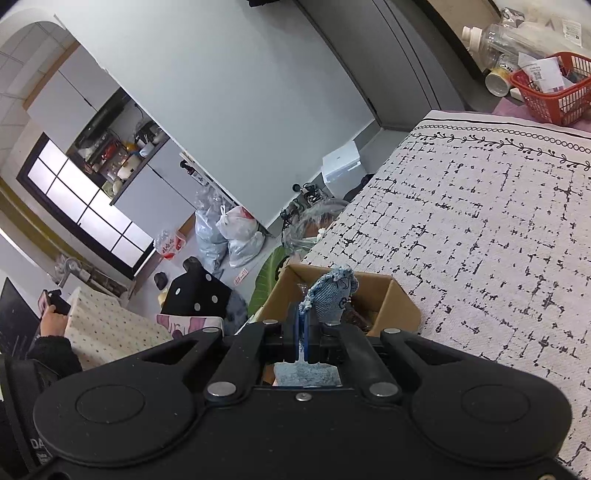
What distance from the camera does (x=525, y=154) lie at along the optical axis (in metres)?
0.284

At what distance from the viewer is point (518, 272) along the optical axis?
23.1cm

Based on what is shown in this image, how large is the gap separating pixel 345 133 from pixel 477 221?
1.265 meters

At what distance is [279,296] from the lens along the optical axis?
13.10 inches

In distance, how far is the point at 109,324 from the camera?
1.962 feet

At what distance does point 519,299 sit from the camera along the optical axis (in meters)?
0.215

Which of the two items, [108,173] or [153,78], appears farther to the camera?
[108,173]

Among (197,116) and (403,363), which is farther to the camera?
(197,116)

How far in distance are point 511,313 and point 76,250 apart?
3372 millimetres

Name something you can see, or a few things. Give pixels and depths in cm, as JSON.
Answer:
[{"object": "blue denim soft toy", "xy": [332, 293], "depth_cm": 15.4}]

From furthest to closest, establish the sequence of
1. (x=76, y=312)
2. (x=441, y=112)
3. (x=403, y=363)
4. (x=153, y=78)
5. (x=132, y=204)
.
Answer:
1. (x=132, y=204)
2. (x=153, y=78)
3. (x=76, y=312)
4. (x=441, y=112)
5. (x=403, y=363)

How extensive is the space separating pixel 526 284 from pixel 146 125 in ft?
9.031

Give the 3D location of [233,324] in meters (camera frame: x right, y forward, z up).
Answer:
(-0.317, 1.190, -0.366)

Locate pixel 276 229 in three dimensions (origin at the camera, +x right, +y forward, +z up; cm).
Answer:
(-14.0, 143.3, 7.0)

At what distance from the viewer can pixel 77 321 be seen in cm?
49.9

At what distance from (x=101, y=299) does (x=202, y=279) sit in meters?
0.576

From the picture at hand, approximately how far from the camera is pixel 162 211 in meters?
2.231

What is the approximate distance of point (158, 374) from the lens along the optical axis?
57 millimetres
